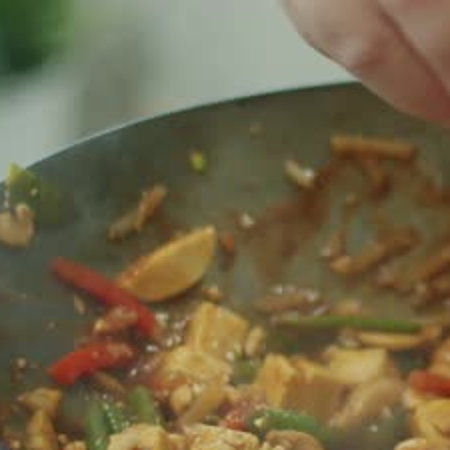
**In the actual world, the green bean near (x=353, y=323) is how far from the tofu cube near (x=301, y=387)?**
Just about 4.3 cm.

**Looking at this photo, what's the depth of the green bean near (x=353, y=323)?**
The camera is 83.4 cm from the green bean near (x=353, y=323).

